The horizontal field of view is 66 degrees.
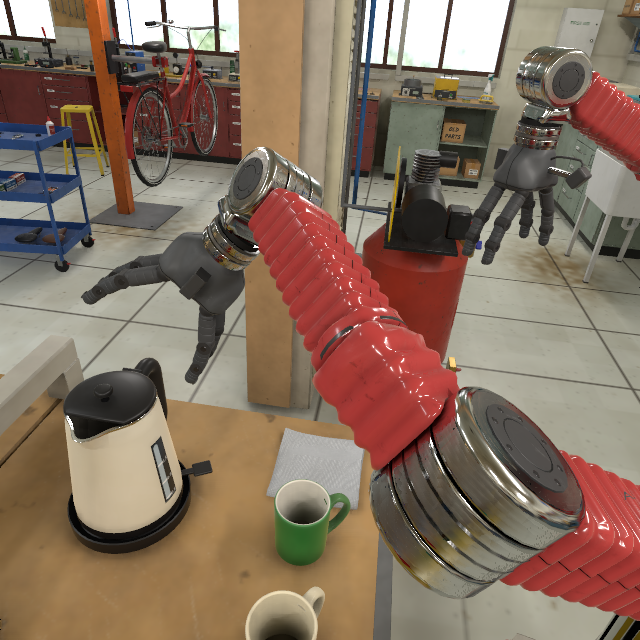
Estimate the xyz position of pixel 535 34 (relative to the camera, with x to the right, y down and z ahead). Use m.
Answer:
(2.338, -3.098, 5.361)

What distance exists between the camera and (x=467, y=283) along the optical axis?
11.716 feet

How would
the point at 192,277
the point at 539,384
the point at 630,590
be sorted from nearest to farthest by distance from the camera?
1. the point at 630,590
2. the point at 192,277
3. the point at 539,384

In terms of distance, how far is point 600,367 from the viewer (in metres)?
2.76

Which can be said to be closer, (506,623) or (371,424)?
(371,424)

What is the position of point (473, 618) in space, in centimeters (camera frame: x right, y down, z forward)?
(48.0, 93.4, 154.6)

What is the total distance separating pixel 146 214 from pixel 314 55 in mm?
3170

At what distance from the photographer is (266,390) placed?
2.26 meters

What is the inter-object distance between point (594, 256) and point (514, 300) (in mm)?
762

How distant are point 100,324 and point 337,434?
230.5cm

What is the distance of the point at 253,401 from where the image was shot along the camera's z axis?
230.8 centimetres

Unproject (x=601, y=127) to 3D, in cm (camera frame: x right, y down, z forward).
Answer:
(38.5, -26.3, 67.6)

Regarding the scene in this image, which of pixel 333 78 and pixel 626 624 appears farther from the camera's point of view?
pixel 333 78

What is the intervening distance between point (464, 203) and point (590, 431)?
3.38m

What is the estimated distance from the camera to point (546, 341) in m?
2.96

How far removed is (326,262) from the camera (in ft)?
1.24

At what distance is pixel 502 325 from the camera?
309.2 cm

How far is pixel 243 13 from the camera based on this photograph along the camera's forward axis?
59.31 inches

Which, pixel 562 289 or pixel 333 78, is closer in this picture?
pixel 333 78

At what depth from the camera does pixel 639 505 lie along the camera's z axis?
364 mm

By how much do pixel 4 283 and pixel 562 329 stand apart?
356.0 cm

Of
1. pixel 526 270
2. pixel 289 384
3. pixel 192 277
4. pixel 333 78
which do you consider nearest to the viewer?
pixel 192 277

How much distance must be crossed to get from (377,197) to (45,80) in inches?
162.02
